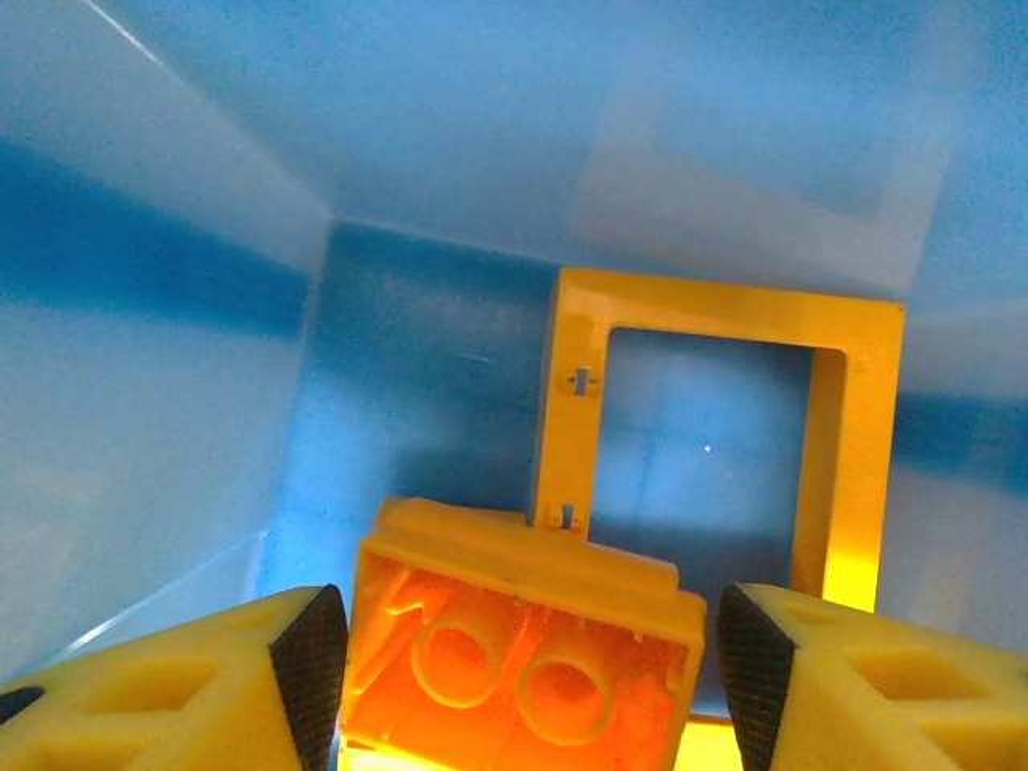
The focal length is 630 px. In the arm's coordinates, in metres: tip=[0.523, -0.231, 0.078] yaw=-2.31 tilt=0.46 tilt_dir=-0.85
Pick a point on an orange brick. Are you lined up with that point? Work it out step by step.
Orange brick: pixel (522, 651)
Spot straight below the gripper: (530, 612)
Gap right in the image ≈ -0.001 m
Gap up in the image ≈ -0.008 m
Image right, in the arm's axes = (cos(yaw), sin(yaw)) = (cos(-2.31), sin(-2.31)) = (-0.674, -0.739)
Image up, in the arm's axes = (-sin(yaw), cos(yaw)) = (0.739, -0.674)
Move = gap right × image right + gap up × image up = -0.001 × (-0.674, -0.739) + (-0.008) × (0.739, -0.674) = (-0.005, 0.006) m
Goal = tip + move = (0.523, -0.231) + (-0.005, 0.006) = (0.518, -0.225) m
Distance to move = √((-0.005)² + 0.006²) = 0.008 m
Lined up (within 0.02 m)? 0.008 < 0.02, so yes
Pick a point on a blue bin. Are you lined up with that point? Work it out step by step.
Blue bin: pixel (161, 370)
Spot straight below the gripper: (530, 612)
Gap right in the image ≈ -0.053 m
Gap up in the image ≈ 0.038 m
Image right, in the arm's axes = (cos(yaw), sin(yaw)) = (cos(-2.31), sin(-2.31)) = (-0.674, -0.739)
Image up, in the arm's axes = (-sin(yaw), cos(yaw)) = (0.739, -0.674)
Move = gap right × image right + gap up × image up = -0.053 × (-0.674, -0.739) + 0.038 × (0.739, -0.674) = (0.064, 0.014) m
Goal = tip + move = (0.523, -0.231) + (0.064, 0.014) = (0.587, -0.217) m
Distance to move = √(0.064² + 0.014²) = 0.066 m
Lined up (within 0.02 m)? 0.066 ≥ 0.02, so no
